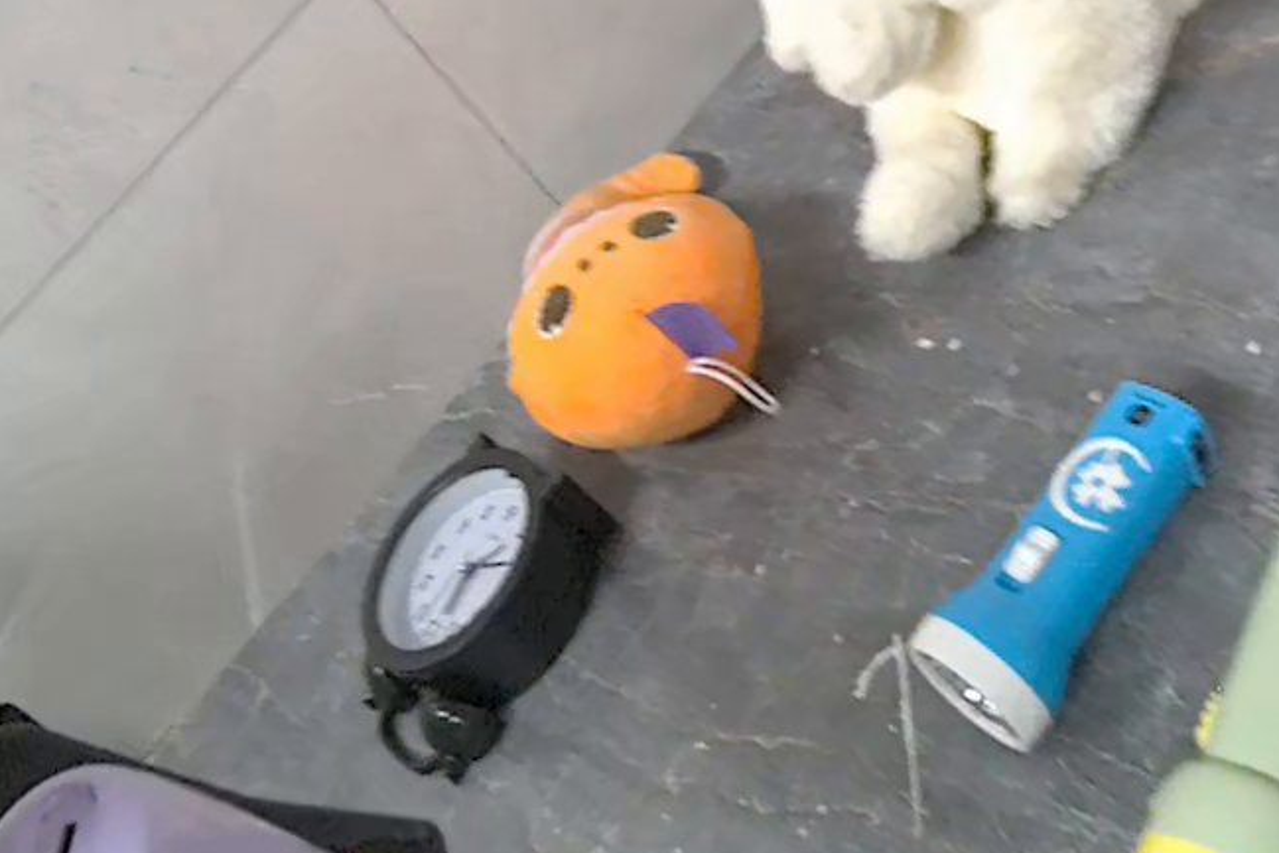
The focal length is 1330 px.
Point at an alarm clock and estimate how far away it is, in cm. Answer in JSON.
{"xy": [485, 566], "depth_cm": 57.5}
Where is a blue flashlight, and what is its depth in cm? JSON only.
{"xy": [998, 647], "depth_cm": 39.5}
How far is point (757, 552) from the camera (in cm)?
53.6
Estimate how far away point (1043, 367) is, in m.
0.508
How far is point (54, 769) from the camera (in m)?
0.231
